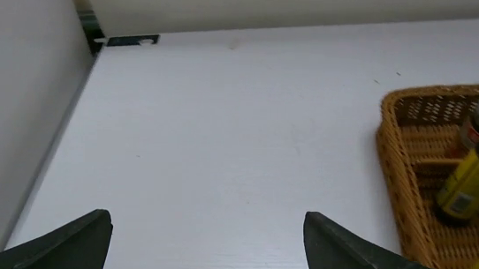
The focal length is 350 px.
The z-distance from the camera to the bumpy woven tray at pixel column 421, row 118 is 47.5 centimetres.
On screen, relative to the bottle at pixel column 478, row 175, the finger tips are lower.
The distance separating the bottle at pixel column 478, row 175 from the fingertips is 32.0 centimetres.
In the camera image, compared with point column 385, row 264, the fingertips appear higher.
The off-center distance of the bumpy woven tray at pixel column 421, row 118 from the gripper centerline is 28.5 centimetres to the right.
